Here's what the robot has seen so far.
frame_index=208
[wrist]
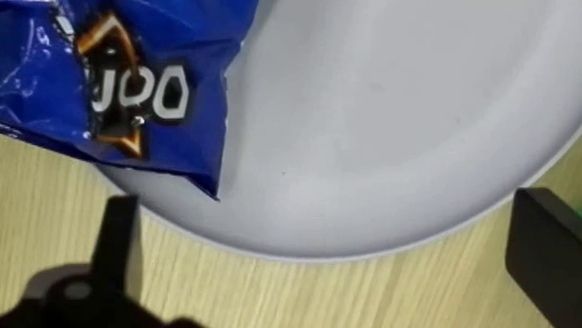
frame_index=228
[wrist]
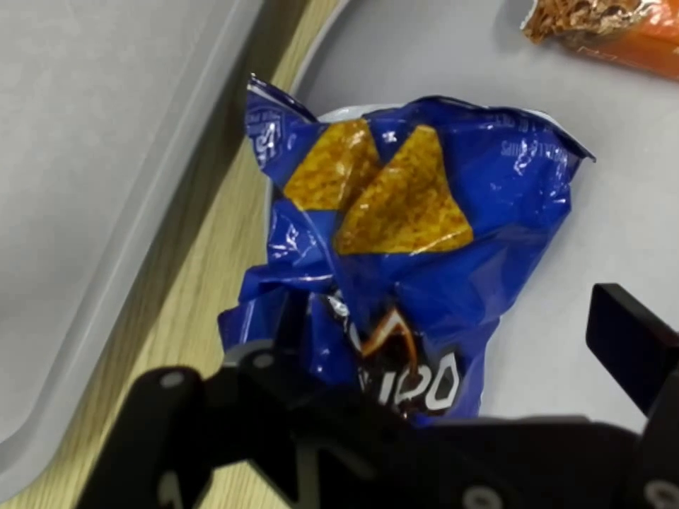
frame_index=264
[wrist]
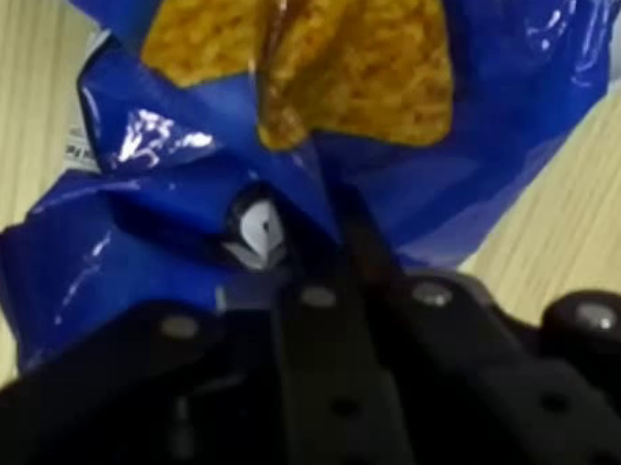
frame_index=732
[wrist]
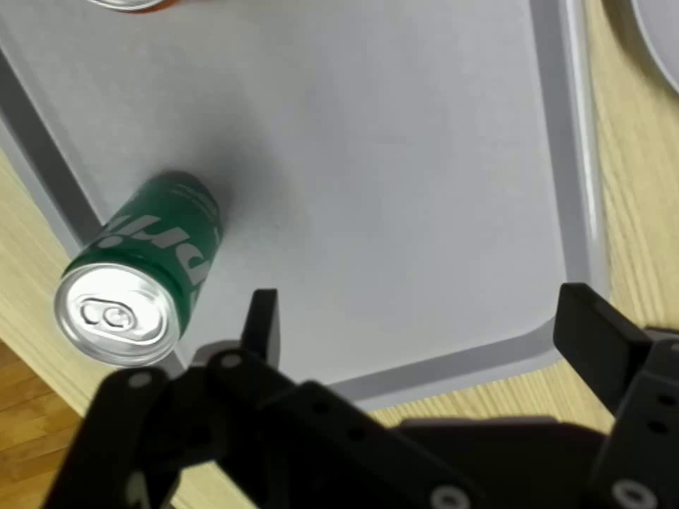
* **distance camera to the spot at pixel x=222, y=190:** 30.2 centimeters
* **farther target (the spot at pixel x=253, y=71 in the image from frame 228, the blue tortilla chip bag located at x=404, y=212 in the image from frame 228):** the spot at pixel x=253, y=71 in the image from frame 228
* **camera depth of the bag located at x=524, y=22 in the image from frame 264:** 15.3 centimeters
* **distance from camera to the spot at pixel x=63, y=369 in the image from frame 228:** 21.1 centimeters
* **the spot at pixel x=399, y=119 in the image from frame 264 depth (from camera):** 15.2 centimeters
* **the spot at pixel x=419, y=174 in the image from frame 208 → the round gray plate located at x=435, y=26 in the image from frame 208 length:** 6.5 centimeters
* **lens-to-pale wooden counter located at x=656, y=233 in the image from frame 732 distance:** 32.8 centimeters
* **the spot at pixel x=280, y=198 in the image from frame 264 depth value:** 14.9 centimeters
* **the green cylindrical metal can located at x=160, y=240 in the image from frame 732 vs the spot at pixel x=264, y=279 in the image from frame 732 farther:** the spot at pixel x=264, y=279 in the image from frame 732
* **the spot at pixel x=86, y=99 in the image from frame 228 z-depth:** 20.2 centimeters
